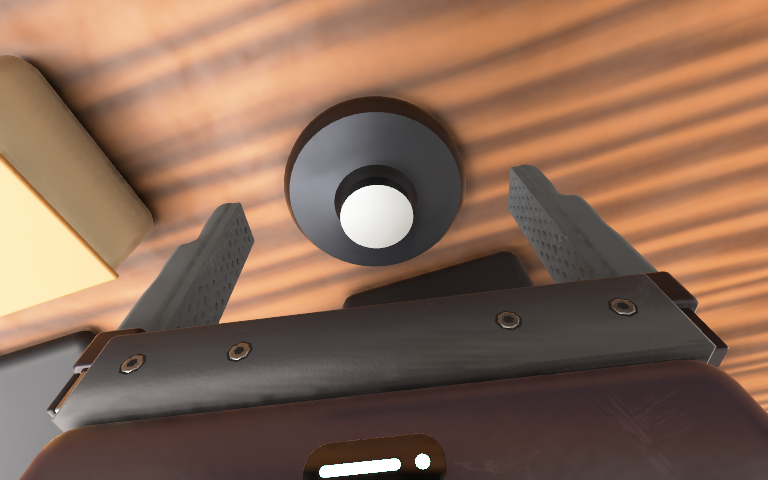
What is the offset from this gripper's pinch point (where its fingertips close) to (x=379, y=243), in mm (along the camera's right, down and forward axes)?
(1, 17, 35)

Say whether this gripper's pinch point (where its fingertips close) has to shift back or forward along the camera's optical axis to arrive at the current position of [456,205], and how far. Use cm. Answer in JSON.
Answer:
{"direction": "forward", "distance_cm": 4.8}

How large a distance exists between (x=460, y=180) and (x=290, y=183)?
0.089 m

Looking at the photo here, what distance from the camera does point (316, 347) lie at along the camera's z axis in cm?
7.1

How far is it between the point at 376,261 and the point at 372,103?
0.090 metres

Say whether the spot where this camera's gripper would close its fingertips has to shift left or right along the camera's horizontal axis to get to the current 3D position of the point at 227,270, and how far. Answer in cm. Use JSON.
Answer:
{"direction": "left", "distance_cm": 5.4}

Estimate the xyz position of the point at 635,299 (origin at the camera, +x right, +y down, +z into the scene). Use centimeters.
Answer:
(4.6, 1.1, 7.1)

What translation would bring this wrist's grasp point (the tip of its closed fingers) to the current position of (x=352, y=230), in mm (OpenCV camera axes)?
(-13, 10, 31)

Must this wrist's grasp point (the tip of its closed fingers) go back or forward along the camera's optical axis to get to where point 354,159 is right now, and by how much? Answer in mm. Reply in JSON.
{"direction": "forward", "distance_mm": 27}

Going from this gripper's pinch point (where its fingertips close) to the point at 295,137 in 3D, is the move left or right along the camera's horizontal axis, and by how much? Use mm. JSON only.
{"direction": "left", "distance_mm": 43}

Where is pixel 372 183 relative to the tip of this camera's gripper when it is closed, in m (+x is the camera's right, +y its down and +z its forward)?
(-0.002, -0.012, 0.019)

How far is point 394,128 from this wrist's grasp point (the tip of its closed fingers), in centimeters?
4.6

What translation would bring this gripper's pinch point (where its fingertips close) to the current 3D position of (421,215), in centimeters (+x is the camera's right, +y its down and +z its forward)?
(2.3, 0.1, 4.6)

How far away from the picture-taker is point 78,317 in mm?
265

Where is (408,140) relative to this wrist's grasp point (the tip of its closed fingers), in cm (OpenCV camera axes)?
(1.5, -3.4, 2.5)

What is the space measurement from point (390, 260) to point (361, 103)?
0.091 m

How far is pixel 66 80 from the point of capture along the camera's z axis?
183 millimetres

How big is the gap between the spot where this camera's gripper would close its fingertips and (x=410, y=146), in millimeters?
44

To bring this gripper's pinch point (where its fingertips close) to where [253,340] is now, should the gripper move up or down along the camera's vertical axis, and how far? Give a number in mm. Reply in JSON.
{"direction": "down", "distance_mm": 34}

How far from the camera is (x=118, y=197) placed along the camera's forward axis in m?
0.200
